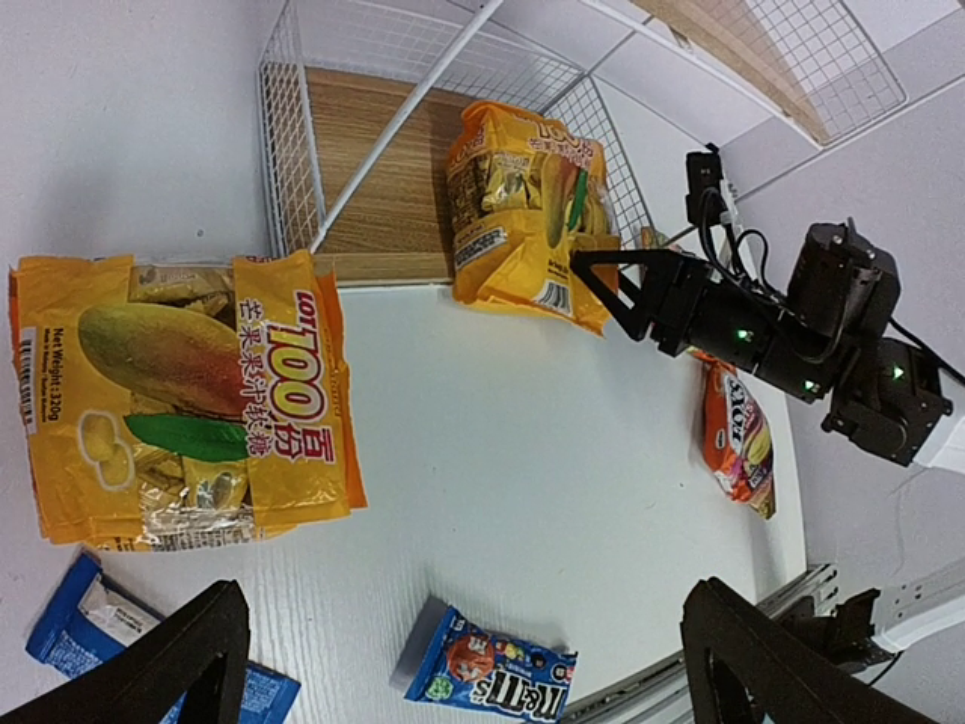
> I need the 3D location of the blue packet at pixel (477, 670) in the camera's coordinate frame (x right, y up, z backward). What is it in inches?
(0.2, -7.6, -10.8)
